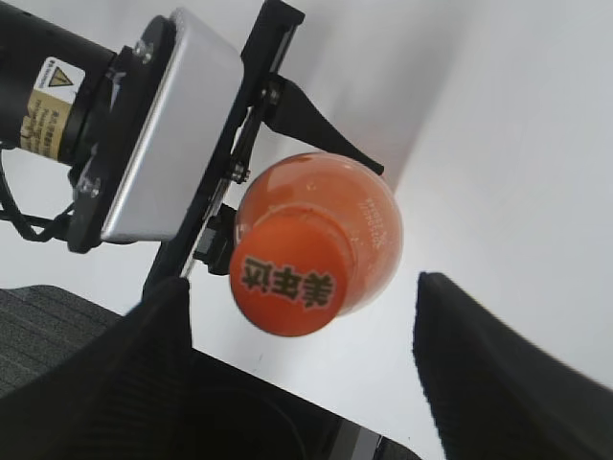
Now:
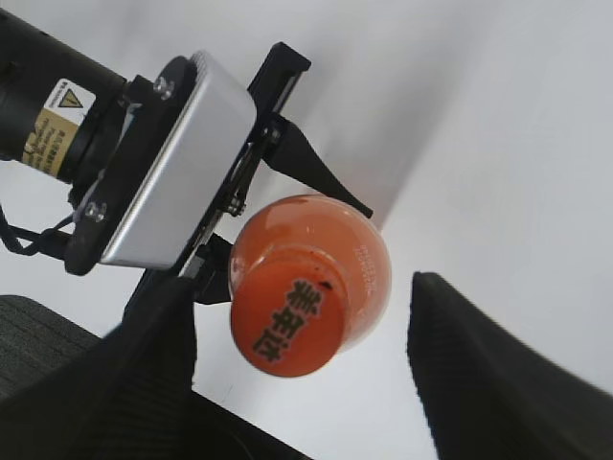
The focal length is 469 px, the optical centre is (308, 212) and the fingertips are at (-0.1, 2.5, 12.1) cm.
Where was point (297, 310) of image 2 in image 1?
[298, 270]
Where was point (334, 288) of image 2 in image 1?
[337, 245]
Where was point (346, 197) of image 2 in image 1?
[355, 156]
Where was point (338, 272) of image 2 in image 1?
[341, 228]
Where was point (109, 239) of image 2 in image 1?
[106, 213]
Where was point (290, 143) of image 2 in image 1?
[290, 102]
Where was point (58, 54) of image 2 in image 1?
[42, 32]
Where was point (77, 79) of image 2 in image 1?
[63, 56]
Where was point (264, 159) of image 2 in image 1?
[265, 122]
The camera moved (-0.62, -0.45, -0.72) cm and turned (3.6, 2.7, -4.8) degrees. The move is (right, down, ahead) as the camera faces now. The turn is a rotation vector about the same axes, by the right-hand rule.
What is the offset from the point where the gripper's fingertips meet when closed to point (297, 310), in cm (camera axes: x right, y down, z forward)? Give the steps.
Same point in image 1: (298, 270)
Lens distortion: small
Corrected for the turn = (298, 270) rotated by (-3.6, -2.7, 4.8) degrees = (270, 298)
Shift in x = 270 - 297 = -27 px
Pixels from centre = 270 - 308 = -38 px
Depth = (focal length · move right - pixels from centre · move ahead) / shift = (469 · (-0.62) - (-38) · (-0.72)) / (-27) = (-290.78 - 27.36) / (-27) = -318.14 / (-27) = 11.8 cm
Right of the camera = (x - centre x) · depth / focal length = (297 - 308) · 11.8 / 469 = -0.3 cm
Down from the camera = (y - centre y) · depth / focal length = (310 - 212) · 11.8 / 469 = 2.5 cm
From the fingertips = (right, down, depth) - fingertips = (-0.3, 2.5, 11.8) - (-0.1, 2.5, 12.1) = (-0.2, 0.0, -0.3) cm
Is that point where the fingertips would close? yes
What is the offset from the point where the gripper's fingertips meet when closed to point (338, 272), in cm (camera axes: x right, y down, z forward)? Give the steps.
Same point in image 1: (341, 228)
Lens distortion: small
Corrected for the turn = (341, 228) rotated by (-3.6, -2.7, 4.8) degrees = (316, 259)
Shift in x = 316 - 338 = -22 px
Pixels from centre = 316 - 308 = 8 px
Depth = (focal length · move right - pixels from centre · move ahead) / shift = (469 · (-0.62) - 8 · (-0.72)) / (-22) = (-290.78 - (-5.76)) / (-22) = -285.02 / (-22) = 13.0 cm
Right of the camera = (x - centre x) · depth / focal length = (338 - 308) · 13.0 / 469 = 0.8 cm
Down from the camera = (y - centre y) · depth / focal length = (272 - 212) · 13.0 / 469 = 1.7 cm
From the fingertips = (right, down, depth) - fingertips = (0.8, 1.7, 13.0) - (-0.1, 2.5, 12.1) = (0.9, -0.8, 0.9) cm
Is that point where the fingertips would close? maybe
